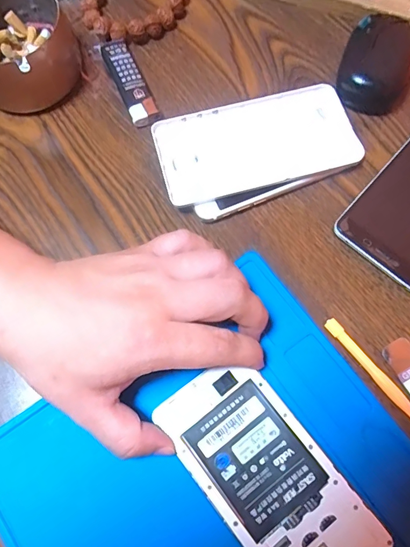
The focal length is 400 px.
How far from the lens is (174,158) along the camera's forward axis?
0.985ft

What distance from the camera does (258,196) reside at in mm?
292

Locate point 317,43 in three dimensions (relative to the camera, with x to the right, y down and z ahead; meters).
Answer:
(0.095, -0.194, 0.347)

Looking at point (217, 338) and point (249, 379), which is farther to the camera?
point (249, 379)

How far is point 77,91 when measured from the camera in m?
0.33

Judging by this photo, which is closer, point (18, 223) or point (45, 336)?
point (45, 336)

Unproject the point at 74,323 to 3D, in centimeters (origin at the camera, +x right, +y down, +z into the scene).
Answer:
(-7.0, 2.7, 21.6)

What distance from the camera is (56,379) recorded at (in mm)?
217

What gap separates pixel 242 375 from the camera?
0.25 m

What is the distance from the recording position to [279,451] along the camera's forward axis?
0.24 m

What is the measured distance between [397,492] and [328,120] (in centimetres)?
25.8

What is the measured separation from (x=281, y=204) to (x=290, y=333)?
0.10 meters

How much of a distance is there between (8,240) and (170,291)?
0.11 m

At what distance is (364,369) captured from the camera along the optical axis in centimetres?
26.1

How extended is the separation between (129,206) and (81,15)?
0.589 ft

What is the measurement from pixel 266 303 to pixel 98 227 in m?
0.13

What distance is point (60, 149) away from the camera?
1.040 ft

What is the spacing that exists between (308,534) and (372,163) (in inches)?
10.08

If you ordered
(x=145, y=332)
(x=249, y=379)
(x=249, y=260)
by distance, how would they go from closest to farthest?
1. (x=145, y=332)
2. (x=249, y=379)
3. (x=249, y=260)

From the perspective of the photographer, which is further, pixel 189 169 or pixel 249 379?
pixel 189 169

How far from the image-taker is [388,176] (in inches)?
11.66

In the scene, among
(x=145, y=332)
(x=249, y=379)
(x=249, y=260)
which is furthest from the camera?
(x=249, y=260)

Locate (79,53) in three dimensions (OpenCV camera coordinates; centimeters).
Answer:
(-10.3, -18.0, 33.4)
